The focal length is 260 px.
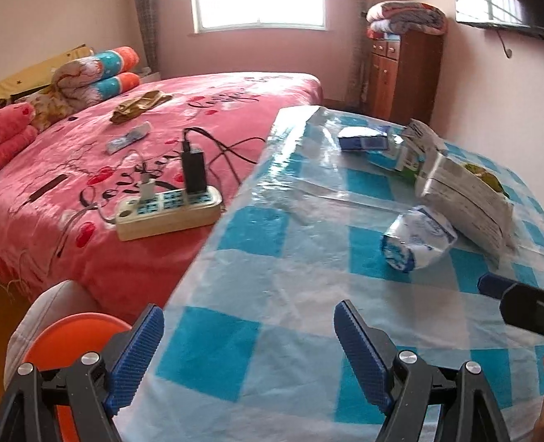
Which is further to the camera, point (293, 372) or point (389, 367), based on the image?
point (293, 372)

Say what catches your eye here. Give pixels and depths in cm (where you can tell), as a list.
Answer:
- large grey-white bag (468, 200)
- pink bed (128, 154): 60.8 cm
- power strip (169, 212): 34.1 cm
- crumpled white-and-blue wrapper (418, 241): 18.8 cm
- grey stool (45, 312): 25.2 cm
- small carton (403, 157): 29.1 cm

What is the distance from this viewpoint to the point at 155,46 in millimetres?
2194

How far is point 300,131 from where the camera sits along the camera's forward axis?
0.362 m

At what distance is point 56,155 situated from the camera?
710 mm

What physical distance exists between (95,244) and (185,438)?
1.148 ft

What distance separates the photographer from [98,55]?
1.256 metres

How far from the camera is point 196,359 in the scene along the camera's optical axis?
13.2 centimetres

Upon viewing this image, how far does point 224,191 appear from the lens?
0.431 metres

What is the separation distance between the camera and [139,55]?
217.8cm

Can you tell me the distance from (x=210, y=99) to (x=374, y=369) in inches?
41.52

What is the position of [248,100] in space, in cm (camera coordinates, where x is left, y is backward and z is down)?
(7.9, -87.6, -45.5)

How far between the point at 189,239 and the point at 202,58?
2797 millimetres

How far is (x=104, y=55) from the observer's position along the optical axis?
128.5 cm

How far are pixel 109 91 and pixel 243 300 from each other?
6.547 feet

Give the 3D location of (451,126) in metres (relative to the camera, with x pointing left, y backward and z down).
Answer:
(-1.038, -1.113, -0.554)

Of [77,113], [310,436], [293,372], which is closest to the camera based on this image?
[310,436]

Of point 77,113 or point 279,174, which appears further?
point 77,113
